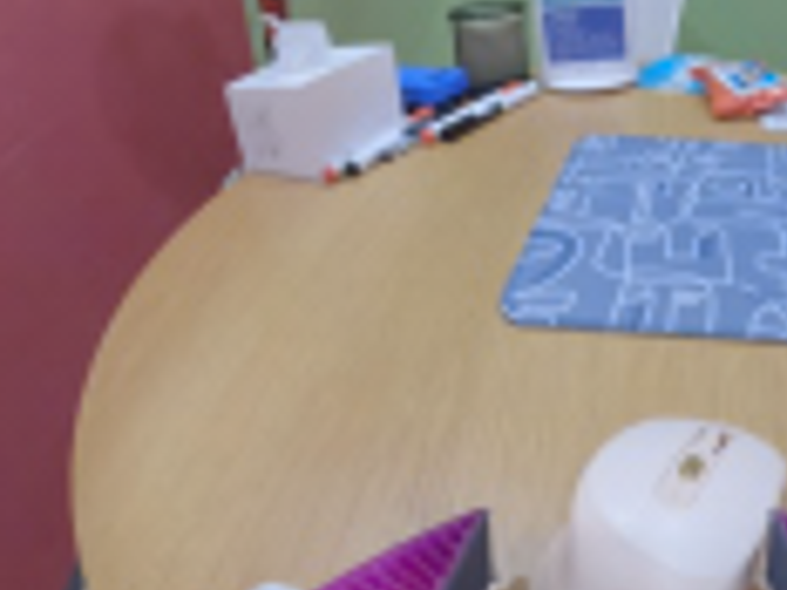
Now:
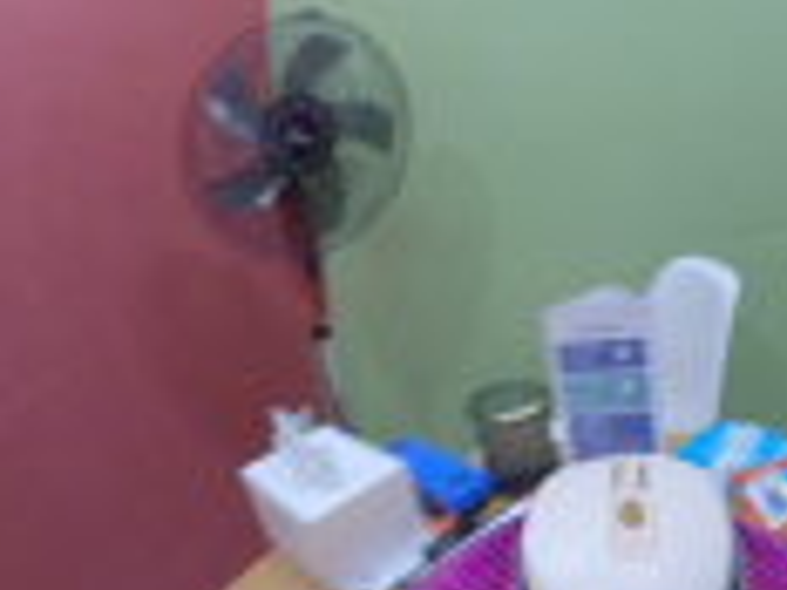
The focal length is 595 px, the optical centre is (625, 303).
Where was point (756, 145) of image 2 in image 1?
out of view
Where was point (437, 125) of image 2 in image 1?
out of view
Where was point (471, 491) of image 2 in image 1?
[447, 85]
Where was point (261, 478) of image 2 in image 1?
[248, 85]
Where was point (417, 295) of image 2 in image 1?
[369, 20]
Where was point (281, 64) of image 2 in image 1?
out of view
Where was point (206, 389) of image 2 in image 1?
[161, 138]
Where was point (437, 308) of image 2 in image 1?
[389, 30]
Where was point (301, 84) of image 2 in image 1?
out of view
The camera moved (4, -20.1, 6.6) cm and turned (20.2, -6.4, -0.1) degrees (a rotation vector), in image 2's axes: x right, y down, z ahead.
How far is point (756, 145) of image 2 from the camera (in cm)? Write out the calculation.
Same point in image 1: out of view, so can't triangulate
Depth ≈ 122.8 cm
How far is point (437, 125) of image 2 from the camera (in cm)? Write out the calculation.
Same point in image 1: out of view, so can't triangulate
Depth ≈ 132.0 cm
